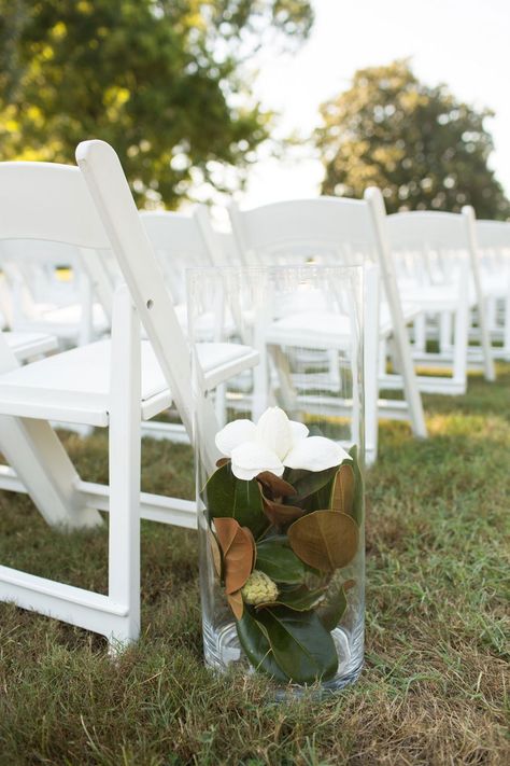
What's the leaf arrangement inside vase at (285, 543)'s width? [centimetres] 23
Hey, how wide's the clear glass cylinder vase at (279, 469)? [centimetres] 26
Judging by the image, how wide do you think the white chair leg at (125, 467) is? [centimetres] 4
